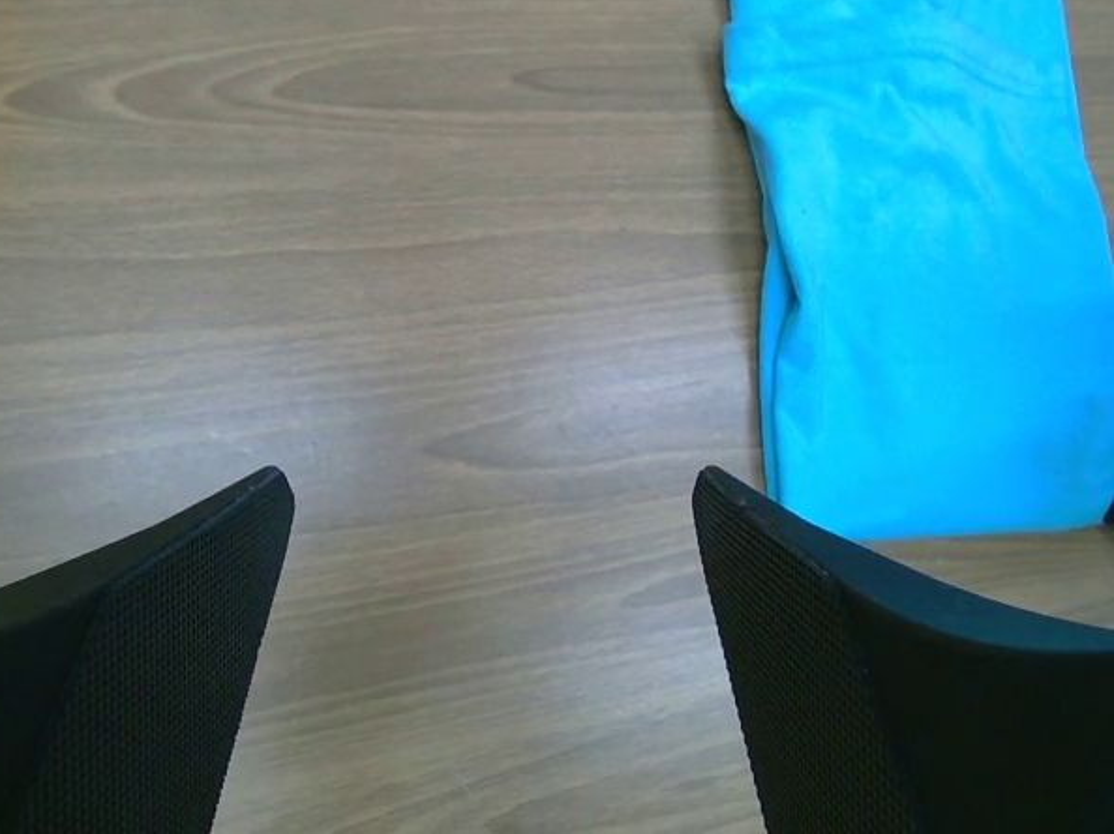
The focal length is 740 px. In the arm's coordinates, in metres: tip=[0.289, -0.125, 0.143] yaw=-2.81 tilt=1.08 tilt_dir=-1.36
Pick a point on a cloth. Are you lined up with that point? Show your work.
Cloth: pixel (936, 317)
Going straight down, the gripper lands at: (427, 508)
Error right in the image ≈ 0.212 m
Error up in the image ≈ 0.079 m
Image right, in the arm's axes = (cos(yaw), sin(yaw)) = (cos(-2.81), sin(-2.81)) = (-0.946, -0.326)
Image up, in the arm's axes = (-sin(yaw), cos(yaw)) = (0.326, -0.946)
Move = error right × image right + error up × image up = 0.212 × (-0.946, -0.326) + 0.079 × (0.326, -0.946) = (-0.175, -0.144) m
New position = tip + move = (0.289, -0.125) + (-0.175, -0.144) = (0.114, -0.269) m
Distance to move = √((-0.175)² + (-0.144)²) = 0.227 m
Lined up (within 0.02 m)? 0.227 ≥ 0.02, so no
